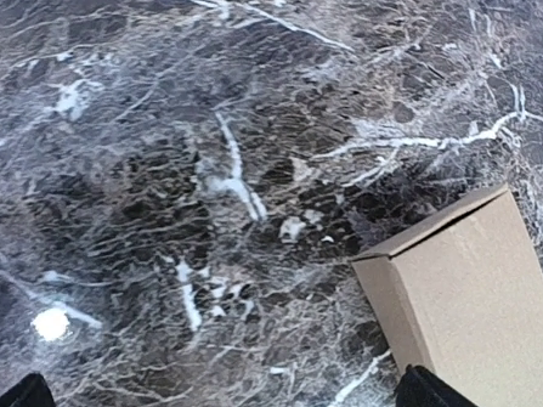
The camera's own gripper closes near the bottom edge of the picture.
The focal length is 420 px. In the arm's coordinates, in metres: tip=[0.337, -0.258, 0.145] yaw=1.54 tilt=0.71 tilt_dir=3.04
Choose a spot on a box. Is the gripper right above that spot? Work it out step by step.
Box: at (456, 287)
Going straight down, the gripper lands at: (213, 344)
Offset right in the image: about 0.118 m
Offset up in the image: about 0.024 m
Image right, in the arm's axes = (cos(yaw), sin(yaw)) = (cos(1.54), sin(1.54)) = (0.031, 1.000)
Image up, in the arm's axes = (-sin(yaw), cos(yaw)) = (-1.000, 0.031)
Move = offset right * image right + offset up * image up = 0.118 * (0.031, 1.000) + 0.024 * (-1.000, 0.031) = (-0.020, 0.119) m
Target = tip + move = (0.337, -0.258) + (-0.020, 0.119) = (0.317, -0.139) m
Length of the move = sqrt((-0.020)^2 + 0.119^2) = 0.121 m
Lined up (within 0.02 m)? 0.121 >= 0.02, so no
